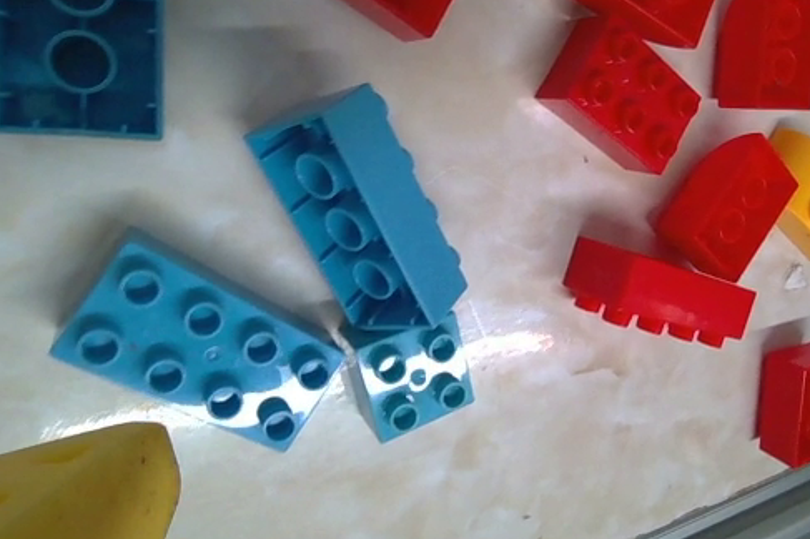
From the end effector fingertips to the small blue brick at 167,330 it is 0.103 m.
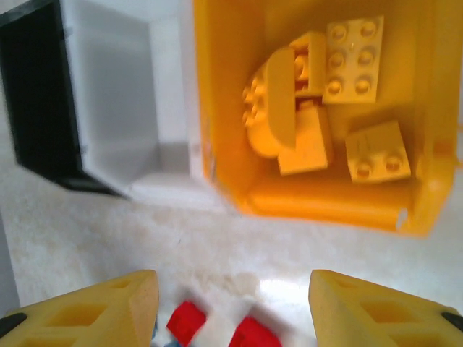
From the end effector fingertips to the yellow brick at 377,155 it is 0.123 m.
